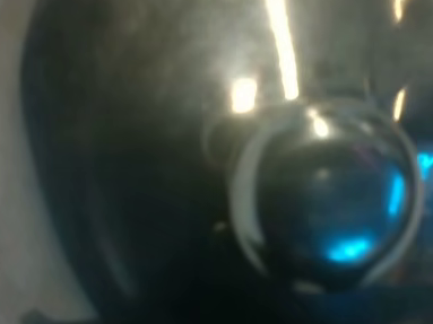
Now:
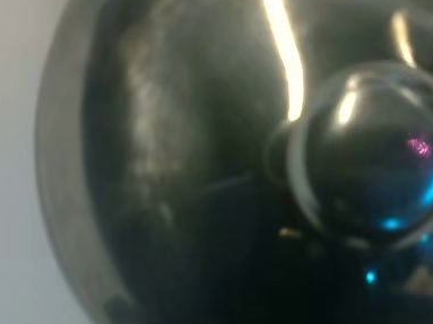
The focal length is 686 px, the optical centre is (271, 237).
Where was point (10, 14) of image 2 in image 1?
out of view
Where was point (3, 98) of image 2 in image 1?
out of view
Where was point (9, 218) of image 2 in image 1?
out of view
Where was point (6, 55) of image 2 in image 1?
out of view
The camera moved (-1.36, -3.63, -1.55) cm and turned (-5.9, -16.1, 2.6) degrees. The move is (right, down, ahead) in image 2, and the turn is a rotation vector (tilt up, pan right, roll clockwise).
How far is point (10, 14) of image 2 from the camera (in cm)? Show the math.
In image 1: out of view, so can't triangulate
Depth by eye ≈ 29.5 cm
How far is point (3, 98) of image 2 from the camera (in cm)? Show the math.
In image 1: out of view, so can't triangulate
Depth by eye ≈ 30.0 cm
